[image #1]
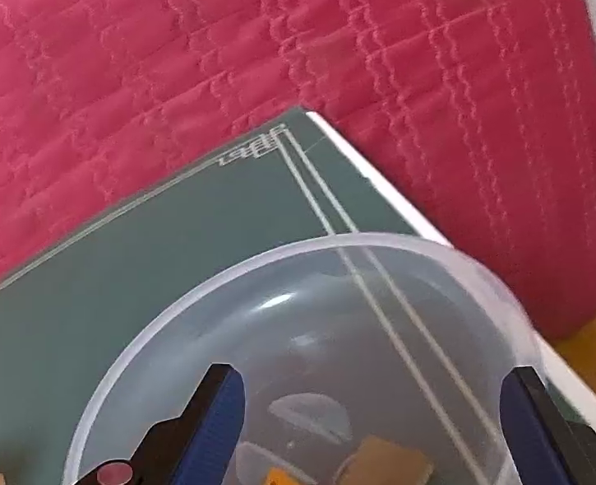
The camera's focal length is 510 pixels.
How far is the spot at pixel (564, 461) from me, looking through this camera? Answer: 0.072 m.
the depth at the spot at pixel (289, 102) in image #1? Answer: 0.649 m.
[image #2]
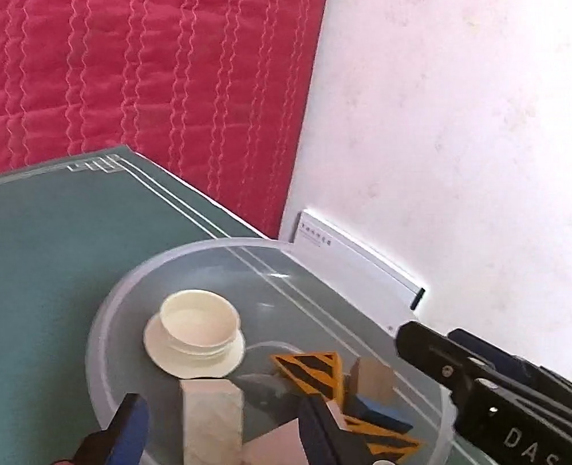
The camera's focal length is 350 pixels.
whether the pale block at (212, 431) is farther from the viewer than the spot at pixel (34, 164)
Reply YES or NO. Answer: NO.
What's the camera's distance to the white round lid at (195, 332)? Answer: 0.198 m.
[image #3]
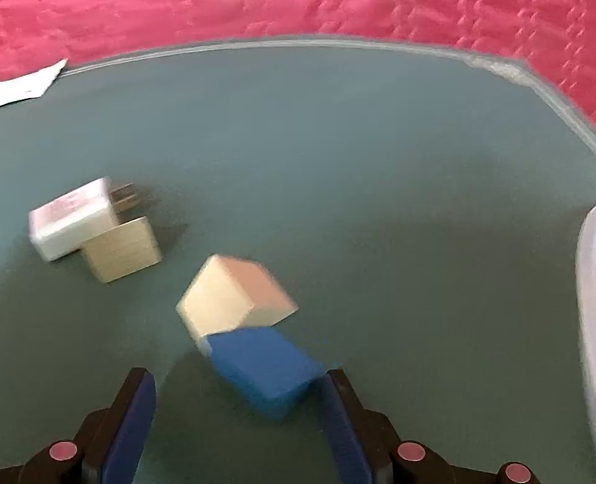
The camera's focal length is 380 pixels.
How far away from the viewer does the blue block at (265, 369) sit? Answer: 0.113 m.
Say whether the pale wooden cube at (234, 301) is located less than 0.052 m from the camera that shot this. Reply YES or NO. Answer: NO.
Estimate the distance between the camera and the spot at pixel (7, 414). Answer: 0.104 m.
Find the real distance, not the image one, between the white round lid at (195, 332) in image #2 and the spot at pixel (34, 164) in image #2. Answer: 0.422 m.
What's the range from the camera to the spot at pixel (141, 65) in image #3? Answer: 0.380 m.
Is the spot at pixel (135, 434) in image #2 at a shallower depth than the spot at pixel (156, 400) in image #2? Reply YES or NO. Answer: YES.
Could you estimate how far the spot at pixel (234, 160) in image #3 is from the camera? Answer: 0.221 m.
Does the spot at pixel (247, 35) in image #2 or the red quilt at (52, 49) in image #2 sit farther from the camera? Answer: The spot at pixel (247, 35) in image #2.
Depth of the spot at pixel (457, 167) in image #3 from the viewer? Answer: 0.219 m.
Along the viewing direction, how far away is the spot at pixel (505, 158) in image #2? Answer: 0.616 m.
